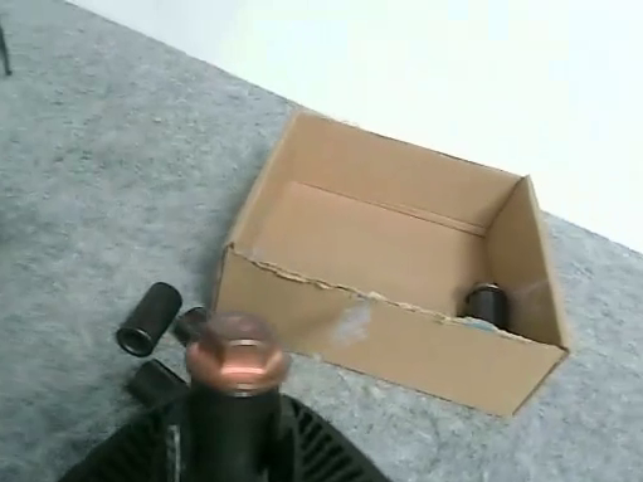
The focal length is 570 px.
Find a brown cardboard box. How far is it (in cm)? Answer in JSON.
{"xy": [365, 233], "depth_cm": 35.6}
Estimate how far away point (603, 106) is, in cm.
37.7
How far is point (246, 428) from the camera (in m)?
0.111
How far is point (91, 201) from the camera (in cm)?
33.0
